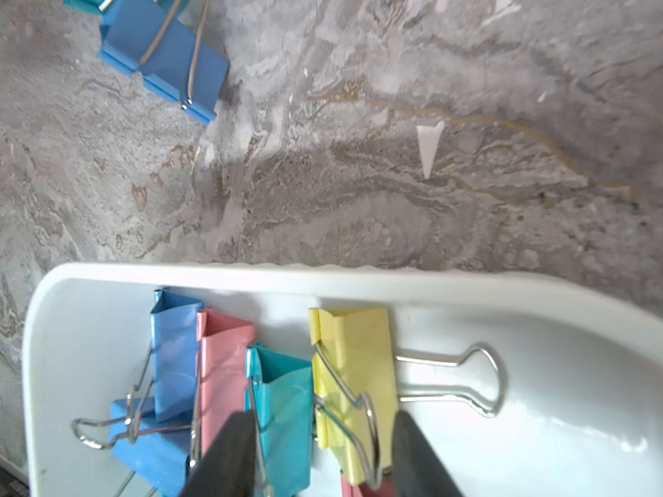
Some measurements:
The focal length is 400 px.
> Seen from the camera, does reaching the yellow clip at <352, 332> from its right put the hand between the pink binder clip at <225, 334> and the yellow clip at <352, 332>?
Options: yes | no
no
> If this photo were printed on thin paper and viewed from the front, which side would the white storage box at <640, 458> be on, right or left?
Options: right | left
right
> Poking the pink binder clip at <225, 334> so it drifts toward the yellow clip at <352, 332>: right or left side, as the camera sees it?
Options: right | left
left
